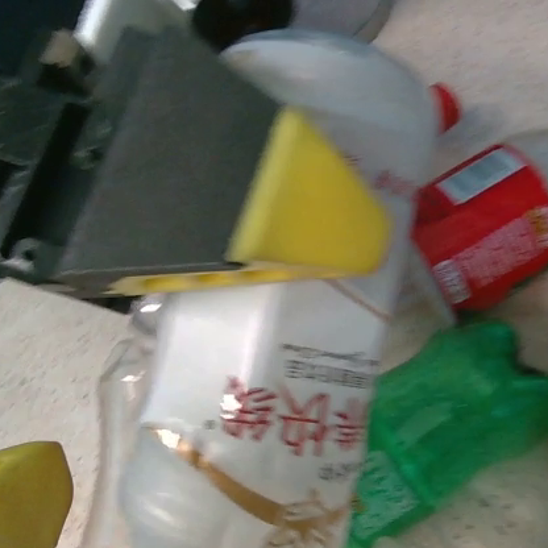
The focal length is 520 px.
If the jaws kept going straight ahead, would they pass within 4 cm of the green bottle at (x=456, y=410)?
Answer:
no
sideways move needed to align with the colourful-labelled bottle at (x=506, y=215)?
Answer:
right: 8.1 cm
how far till the fingertips are even with the green bottle at (x=456, y=410)
Answer:
about 8.9 cm
Give the along-axis distance from the fingertip plane to the colourful-labelled bottle at (x=506, y=215).
Answer:
about 14.7 cm
